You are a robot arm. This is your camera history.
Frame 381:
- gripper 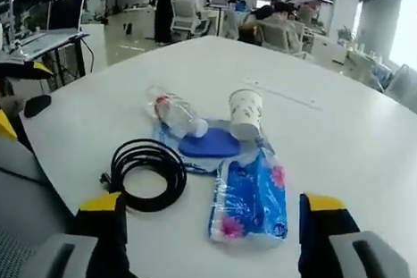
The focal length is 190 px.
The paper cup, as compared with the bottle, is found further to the right in the image.
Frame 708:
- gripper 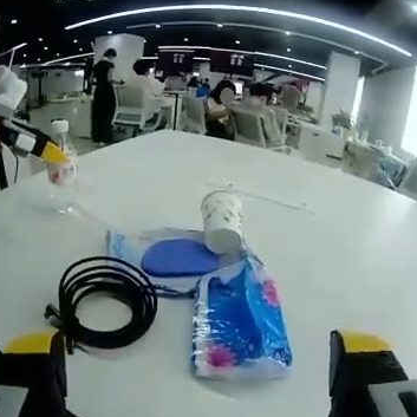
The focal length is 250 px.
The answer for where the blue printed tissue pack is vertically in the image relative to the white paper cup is down.
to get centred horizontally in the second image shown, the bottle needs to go right.
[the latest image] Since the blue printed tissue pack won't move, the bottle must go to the right in the image to meet it.
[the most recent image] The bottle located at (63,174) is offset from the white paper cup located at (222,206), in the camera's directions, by 28.1 centimetres left, 6.5 centimetres up and 2.7 centimetres forward.
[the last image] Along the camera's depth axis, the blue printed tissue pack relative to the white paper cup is closer.
